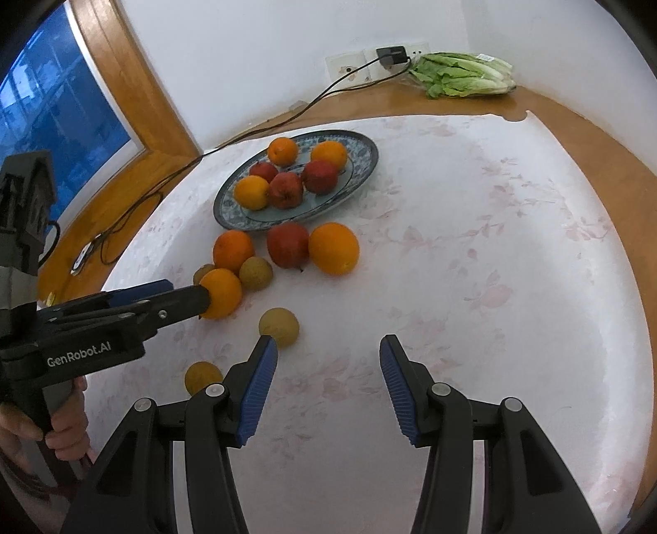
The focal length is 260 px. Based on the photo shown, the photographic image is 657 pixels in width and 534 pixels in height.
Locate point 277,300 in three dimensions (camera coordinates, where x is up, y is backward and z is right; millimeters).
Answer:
(-23, -172, -35)

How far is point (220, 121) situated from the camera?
448 mm

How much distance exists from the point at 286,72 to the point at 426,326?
0.546m

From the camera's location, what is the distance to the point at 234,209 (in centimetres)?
24.8

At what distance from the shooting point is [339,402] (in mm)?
120

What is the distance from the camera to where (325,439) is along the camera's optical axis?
10.9 centimetres

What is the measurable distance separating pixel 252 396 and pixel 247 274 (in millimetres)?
105

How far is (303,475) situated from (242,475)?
0.126ft

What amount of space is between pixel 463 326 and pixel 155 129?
23.72 inches

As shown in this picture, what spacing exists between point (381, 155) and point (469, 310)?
188 millimetres

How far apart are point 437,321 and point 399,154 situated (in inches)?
7.28

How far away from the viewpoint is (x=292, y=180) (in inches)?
8.11

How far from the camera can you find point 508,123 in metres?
0.236

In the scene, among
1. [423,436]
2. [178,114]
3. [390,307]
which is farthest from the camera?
[178,114]

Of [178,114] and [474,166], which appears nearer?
[474,166]

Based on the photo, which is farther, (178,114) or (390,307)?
(178,114)

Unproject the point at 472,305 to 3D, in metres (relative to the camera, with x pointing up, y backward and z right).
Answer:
(-0.021, -0.129, 0.082)

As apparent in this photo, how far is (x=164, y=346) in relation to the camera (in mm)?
175

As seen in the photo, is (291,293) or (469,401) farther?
(291,293)

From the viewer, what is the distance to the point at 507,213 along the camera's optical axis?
15.5cm

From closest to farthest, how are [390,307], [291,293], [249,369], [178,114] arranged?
[249,369]
[390,307]
[291,293]
[178,114]

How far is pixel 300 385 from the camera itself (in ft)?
0.430

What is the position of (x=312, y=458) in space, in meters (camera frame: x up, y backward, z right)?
(-0.098, -0.103, -0.008)
